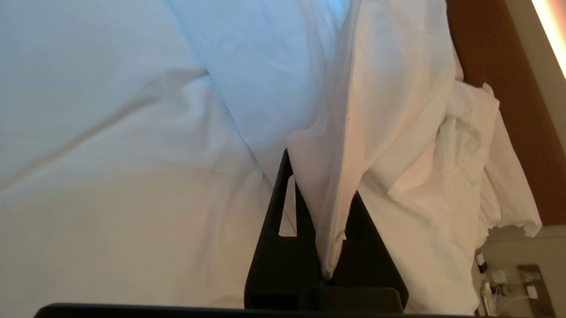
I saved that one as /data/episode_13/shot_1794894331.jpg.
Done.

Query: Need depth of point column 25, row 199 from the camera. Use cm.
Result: 15.7 cm
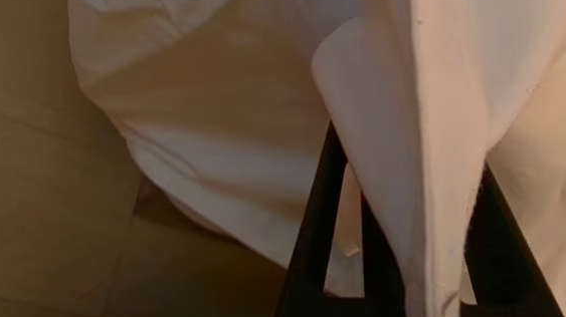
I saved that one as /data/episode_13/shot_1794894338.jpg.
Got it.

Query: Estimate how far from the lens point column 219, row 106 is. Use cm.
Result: 45.7 cm
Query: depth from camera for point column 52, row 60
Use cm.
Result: 82.9 cm
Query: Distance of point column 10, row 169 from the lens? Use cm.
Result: 77.2 cm
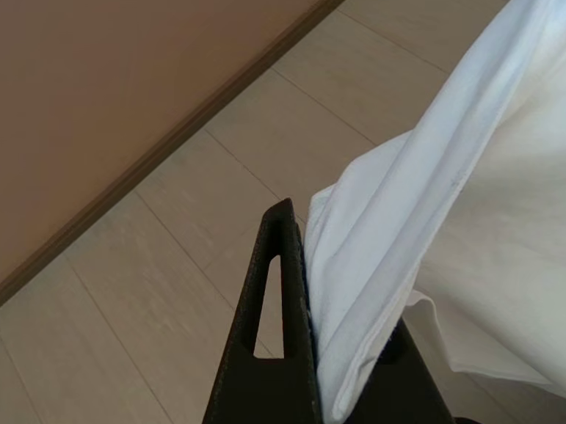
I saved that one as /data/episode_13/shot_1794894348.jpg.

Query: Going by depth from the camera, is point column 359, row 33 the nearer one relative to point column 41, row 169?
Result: Nope
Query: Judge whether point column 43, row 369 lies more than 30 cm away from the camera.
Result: Yep
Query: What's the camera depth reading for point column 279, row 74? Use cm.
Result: 102.2 cm
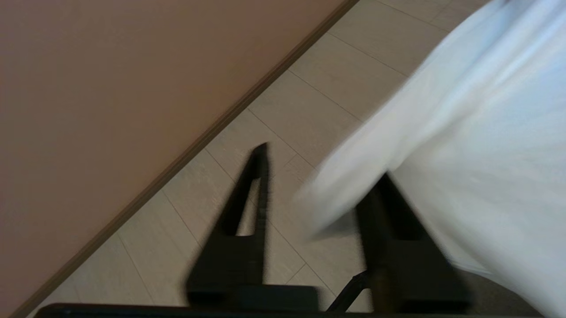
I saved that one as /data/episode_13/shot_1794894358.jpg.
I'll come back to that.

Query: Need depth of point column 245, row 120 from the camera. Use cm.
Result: 95.7 cm
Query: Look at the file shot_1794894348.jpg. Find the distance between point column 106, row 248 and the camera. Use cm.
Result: 93.3 cm
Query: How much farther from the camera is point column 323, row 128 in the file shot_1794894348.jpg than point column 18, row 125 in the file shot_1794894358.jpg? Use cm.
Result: 36.8 cm
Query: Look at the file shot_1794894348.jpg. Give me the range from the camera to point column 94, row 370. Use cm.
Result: 82.3 cm
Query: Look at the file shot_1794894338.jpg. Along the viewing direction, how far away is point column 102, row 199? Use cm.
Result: 81.4 cm
